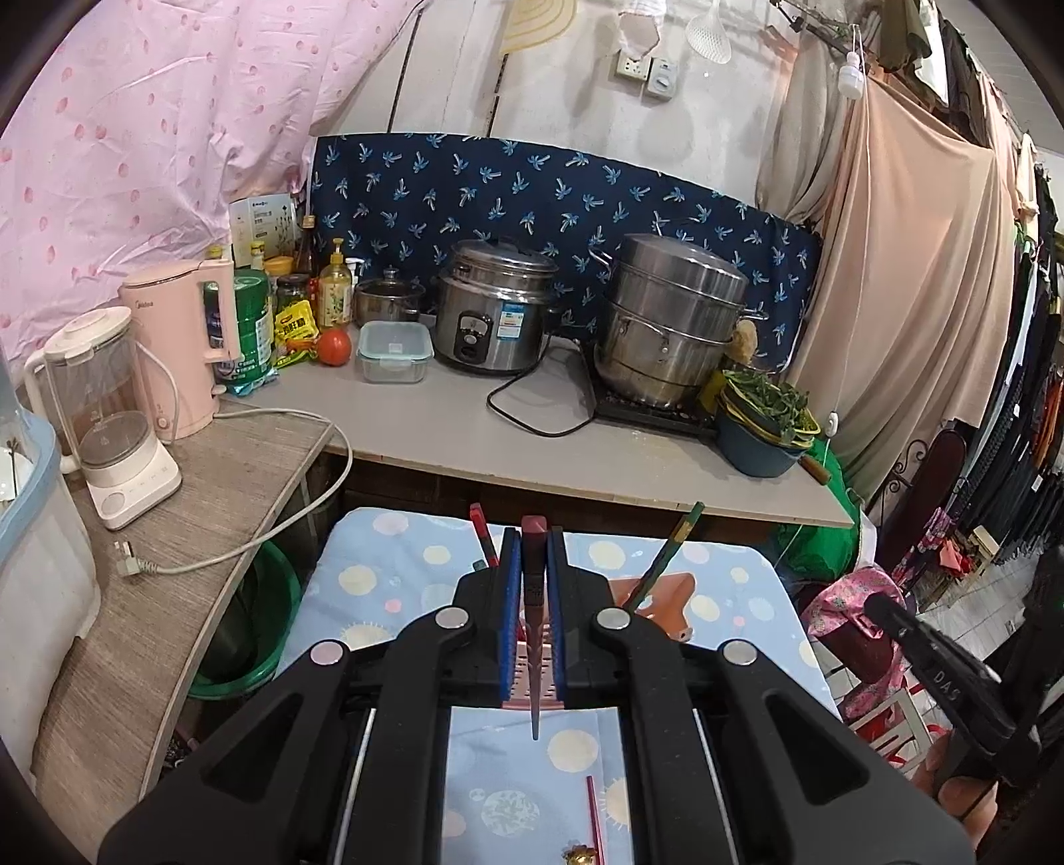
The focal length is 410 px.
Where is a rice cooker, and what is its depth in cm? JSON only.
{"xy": [496, 307], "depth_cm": 76.9}
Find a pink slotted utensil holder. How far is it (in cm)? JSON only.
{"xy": [656, 596], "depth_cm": 36.3}
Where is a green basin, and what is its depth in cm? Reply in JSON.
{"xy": [260, 619], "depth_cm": 53.1}
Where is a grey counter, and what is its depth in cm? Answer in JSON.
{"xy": [466, 426], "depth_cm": 69.2}
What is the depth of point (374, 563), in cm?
46.5
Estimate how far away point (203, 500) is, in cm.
37.7
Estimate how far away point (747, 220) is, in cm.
90.8
